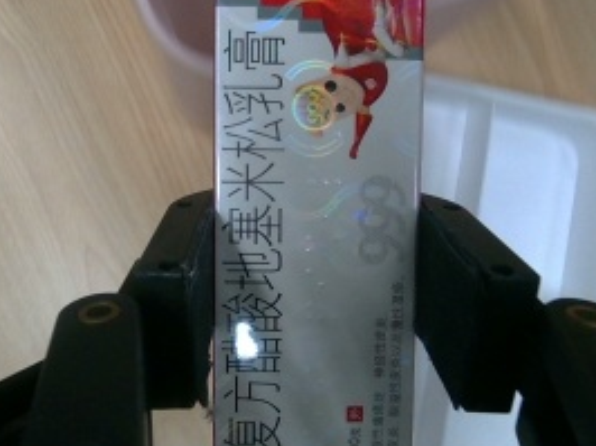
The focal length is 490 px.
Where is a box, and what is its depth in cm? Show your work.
Location: (319, 14)
Endpoints: (219, 210), (416, 211)
Apparent size = √((416 - 219)² + (211 - 210)²) = 197 px
Actual size ≈ 3.4 cm
Distance from the camera = focal length · actual size / apparent size = 490 · 3.4 / 197 = 8.5 cm
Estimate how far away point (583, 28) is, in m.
0.291
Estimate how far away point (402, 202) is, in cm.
8.3
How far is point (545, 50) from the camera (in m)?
0.288
